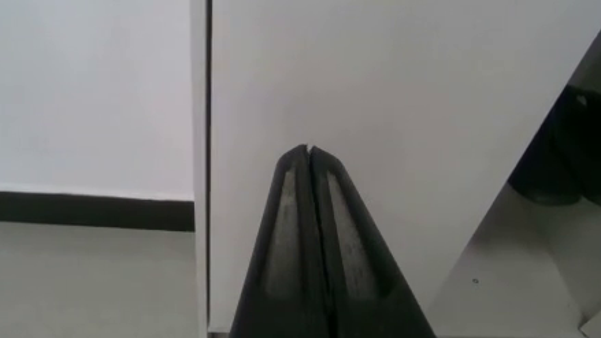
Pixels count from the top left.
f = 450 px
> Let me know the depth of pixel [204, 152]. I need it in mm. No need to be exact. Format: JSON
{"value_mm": 289}
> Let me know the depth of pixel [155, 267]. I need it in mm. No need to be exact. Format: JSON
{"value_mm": 657}
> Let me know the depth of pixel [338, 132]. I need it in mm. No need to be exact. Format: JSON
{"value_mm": 293}
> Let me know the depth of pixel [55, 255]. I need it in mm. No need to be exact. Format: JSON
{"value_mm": 648}
